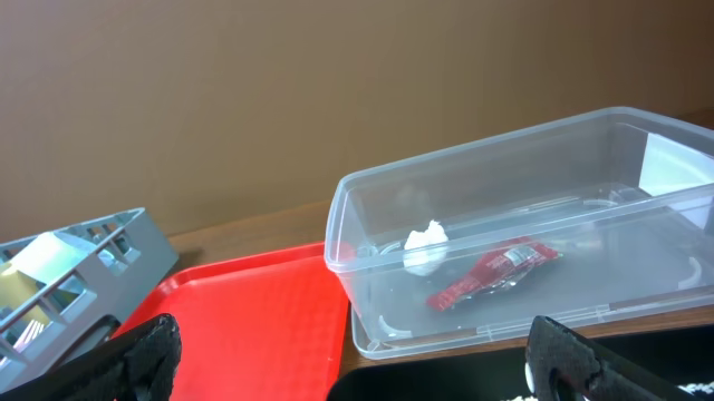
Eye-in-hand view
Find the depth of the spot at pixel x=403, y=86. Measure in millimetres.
Looks like 558 mm.
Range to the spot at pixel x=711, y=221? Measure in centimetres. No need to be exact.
I'd estimate 25 cm.
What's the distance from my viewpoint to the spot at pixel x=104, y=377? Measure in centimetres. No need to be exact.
The camera is 7 cm from the spot at pixel x=104, y=377.
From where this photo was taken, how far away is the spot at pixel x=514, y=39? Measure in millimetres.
About 517 mm.
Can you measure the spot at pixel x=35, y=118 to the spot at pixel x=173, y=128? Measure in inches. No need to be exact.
About 10 in apart.
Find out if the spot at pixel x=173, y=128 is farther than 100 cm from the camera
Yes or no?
No.
